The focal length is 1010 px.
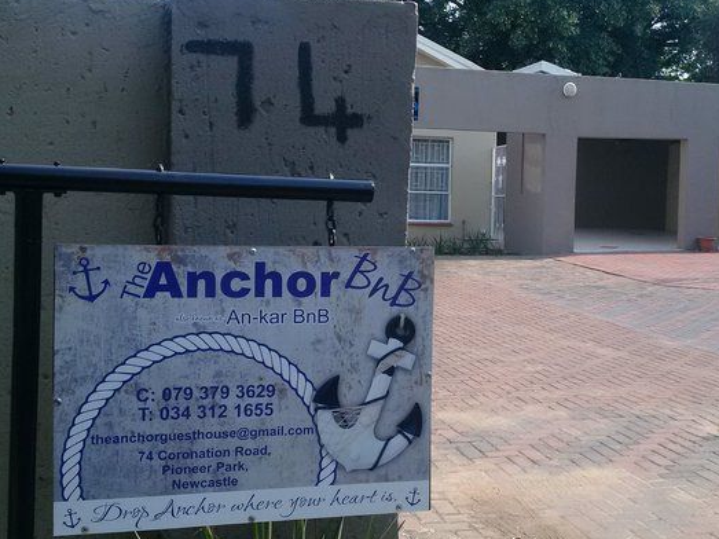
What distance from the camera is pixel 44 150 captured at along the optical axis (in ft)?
12.1

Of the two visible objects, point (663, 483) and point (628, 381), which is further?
point (628, 381)

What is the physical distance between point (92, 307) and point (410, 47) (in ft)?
5.38

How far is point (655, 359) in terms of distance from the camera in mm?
9703

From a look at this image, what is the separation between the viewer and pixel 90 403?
2.88 m

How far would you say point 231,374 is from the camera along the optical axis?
9.70 feet

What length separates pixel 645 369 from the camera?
9216 mm

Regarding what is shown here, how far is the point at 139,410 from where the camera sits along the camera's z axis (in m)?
2.91

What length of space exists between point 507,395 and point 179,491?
541 centimetres

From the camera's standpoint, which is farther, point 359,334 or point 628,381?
point 628,381

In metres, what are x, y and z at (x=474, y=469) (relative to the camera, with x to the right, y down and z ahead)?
(0.69, 1.19, 6.01)

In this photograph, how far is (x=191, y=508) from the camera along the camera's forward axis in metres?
2.97

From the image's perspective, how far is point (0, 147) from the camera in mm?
3663

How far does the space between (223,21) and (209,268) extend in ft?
3.80

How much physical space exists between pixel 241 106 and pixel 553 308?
10106mm

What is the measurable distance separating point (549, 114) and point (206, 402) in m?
17.8

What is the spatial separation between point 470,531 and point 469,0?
3006 cm

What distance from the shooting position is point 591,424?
716 cm

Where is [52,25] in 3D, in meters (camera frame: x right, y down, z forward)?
(-1.09, -0.87, 3.68)

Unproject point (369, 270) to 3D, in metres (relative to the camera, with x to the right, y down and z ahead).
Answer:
(0.03, 0.00, 3.00)

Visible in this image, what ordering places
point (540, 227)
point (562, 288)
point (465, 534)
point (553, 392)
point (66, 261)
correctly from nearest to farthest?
point (66, 261), point (465, 534), point (553, 392), point (562, 288), point (540, 227)

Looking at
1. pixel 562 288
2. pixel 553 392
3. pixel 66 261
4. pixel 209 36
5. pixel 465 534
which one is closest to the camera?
pixel 66 261
